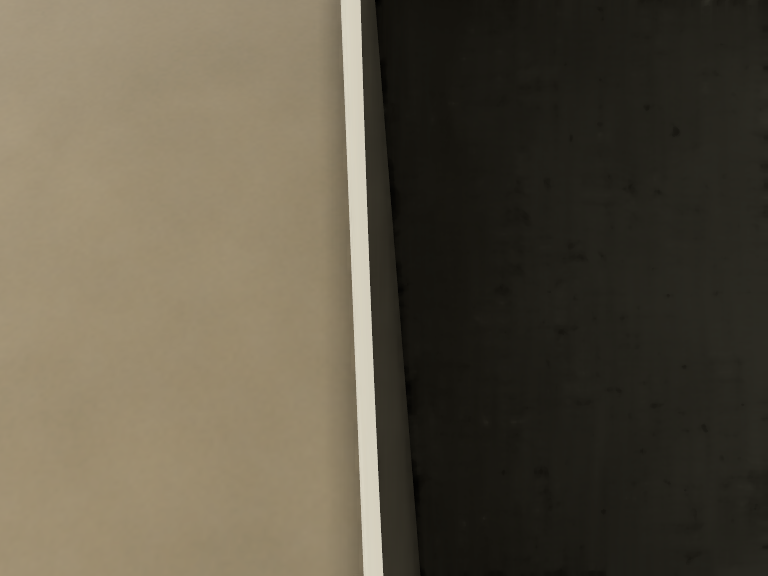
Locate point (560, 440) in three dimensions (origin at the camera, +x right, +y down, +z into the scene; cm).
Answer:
(5.3, 4.6, 19.7)

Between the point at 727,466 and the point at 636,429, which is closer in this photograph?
the point at 727,466

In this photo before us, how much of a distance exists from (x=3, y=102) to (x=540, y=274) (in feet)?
3.487

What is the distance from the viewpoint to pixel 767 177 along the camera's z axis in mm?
95

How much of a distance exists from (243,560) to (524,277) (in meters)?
0.589

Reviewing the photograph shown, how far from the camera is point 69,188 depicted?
0.937 m

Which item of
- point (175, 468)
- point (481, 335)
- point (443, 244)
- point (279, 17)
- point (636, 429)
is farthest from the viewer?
point (279, 17)

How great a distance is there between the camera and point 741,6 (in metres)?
0.100

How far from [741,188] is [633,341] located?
0.162 ft

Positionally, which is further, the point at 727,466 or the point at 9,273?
the point at 9,273

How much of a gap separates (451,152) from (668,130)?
0.857 ft

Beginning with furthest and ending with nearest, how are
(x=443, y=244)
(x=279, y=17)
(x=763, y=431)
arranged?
1. (x=279, y=17)
2. (x=443, y=244)
3. (x=763, y=431)

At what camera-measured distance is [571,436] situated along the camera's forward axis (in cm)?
18.7

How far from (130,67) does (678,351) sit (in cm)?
110.5

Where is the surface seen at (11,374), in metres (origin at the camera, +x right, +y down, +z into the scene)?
(-0.451, 0.105, 0.798)

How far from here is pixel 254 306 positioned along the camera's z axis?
0.851 meters

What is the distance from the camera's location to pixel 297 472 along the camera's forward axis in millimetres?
748

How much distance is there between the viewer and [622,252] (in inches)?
5.78

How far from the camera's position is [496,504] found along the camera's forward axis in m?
0.293

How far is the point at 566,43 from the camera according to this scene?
7.01 inches

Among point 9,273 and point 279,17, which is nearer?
point 9,273

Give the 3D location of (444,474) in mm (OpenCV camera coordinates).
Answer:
(43, 133, 468)

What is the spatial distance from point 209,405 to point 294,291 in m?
0.181
